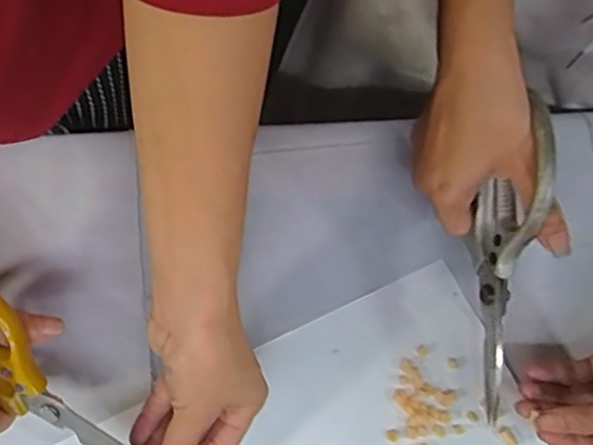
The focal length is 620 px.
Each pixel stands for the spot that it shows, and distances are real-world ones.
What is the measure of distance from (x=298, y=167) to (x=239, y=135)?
186 millimetres

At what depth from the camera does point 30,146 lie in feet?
1.43

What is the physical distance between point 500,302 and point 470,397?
0.248ft

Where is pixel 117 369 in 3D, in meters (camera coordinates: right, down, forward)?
(-0.123, 0.101, 0.408)

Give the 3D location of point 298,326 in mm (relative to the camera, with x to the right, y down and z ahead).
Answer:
(-2, 74, 447)

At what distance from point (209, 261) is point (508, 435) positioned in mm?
271

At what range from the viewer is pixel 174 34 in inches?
11.03

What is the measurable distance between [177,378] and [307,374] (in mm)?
137

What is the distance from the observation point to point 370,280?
47.2cm

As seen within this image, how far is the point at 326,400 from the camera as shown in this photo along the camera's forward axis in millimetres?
439

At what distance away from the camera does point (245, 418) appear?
1.200ft

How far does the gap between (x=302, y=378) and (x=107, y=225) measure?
0.576 feet

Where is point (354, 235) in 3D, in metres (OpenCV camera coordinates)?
(0.038, 0.010, 0.481)

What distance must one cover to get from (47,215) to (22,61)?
0.12 m

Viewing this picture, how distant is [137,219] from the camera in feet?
1.46

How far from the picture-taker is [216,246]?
311 millimetres

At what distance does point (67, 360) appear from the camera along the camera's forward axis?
0.40 metres

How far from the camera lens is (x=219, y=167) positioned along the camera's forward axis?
0.30 meters
